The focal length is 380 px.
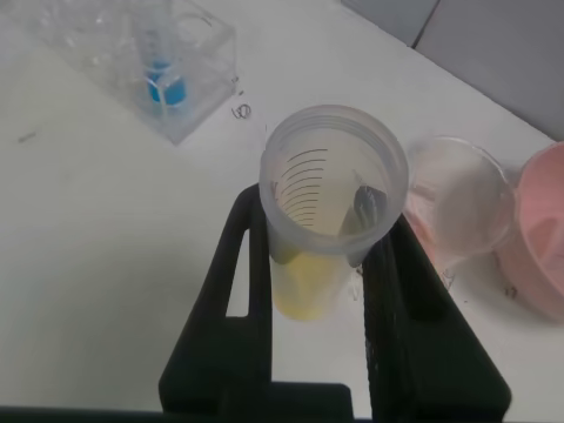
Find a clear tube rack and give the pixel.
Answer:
[109, 42]

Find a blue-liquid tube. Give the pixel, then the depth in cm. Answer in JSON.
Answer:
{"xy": [162, 81], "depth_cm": 28.7}

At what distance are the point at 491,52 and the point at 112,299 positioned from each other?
0.405 m

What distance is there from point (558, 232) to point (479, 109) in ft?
0.474

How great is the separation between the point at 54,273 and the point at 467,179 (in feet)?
1.005

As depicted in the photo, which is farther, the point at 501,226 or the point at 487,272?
the point at 487,272

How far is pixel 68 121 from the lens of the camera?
336mm

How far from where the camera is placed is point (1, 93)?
0.340 meters

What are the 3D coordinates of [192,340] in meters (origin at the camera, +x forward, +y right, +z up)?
(0.076, -0.018, -0.026)

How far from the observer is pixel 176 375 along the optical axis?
0.069 m

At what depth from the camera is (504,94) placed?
39.1 centimetres

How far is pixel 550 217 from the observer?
333 mm

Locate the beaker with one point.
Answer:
(461, 206)

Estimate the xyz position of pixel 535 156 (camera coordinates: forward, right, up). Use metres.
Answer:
(0.283, 0.189, 0.041)

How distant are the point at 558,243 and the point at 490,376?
332 mm

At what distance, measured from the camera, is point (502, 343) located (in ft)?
0.985

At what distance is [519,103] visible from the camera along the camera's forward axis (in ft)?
1.271

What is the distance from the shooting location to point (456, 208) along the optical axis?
11.38 inches

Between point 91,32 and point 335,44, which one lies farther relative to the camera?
point 335,44

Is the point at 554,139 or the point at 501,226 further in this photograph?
the point at 554,139
